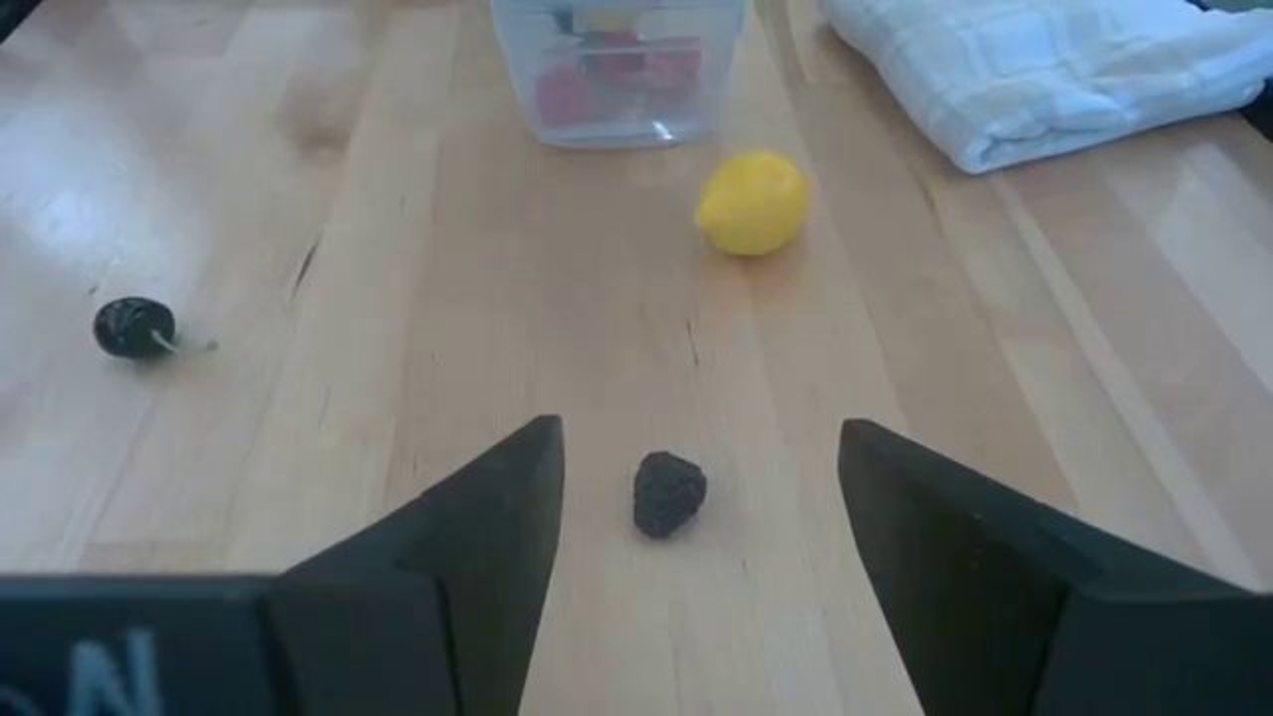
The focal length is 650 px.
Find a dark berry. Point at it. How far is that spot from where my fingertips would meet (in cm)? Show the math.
Where the fingertips would meet: at (701, 468), depth ~ 10.9 cm
Dark berry: at (669, 486), depth ~ 20.9 cm
Ahead = object depth - fingertip depth = 20.9 - 10.9 = 10.0 cm
Right of the fingertips ~ -0.1 cm
Down from the fingertips ~ 2.3 cm
Distance = sqrt(ahead**2 + right**2 + down**2) = sqrt(10.0**2 + (-0.1)**2 + 2.3**2) = 10.3 cm
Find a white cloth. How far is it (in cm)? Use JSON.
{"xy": [1027, 80], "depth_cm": 30.4}
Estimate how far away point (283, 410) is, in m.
0.24
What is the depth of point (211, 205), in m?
0.31
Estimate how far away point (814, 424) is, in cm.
23.6
